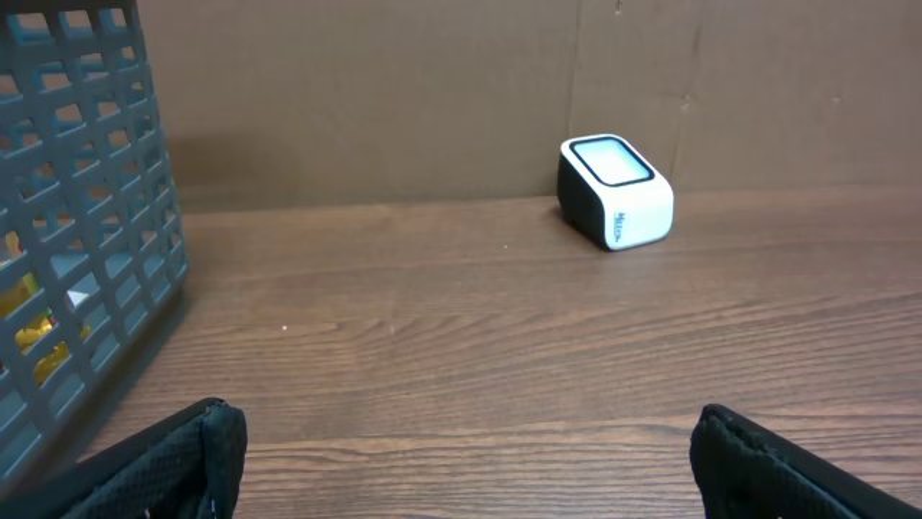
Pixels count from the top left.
Query: What's the approach-axis offset to the basket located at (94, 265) from the fingertips?
a. 3 centimeters
b. 9 centimeters
c. 18 centimeters
d. 5 centimeters
Result: c.
Query: Compute the lateral displacement of the basket from the center of the fingertips.
a. right by 22 centimeters
b. left by 22 centimeters
Result: b.
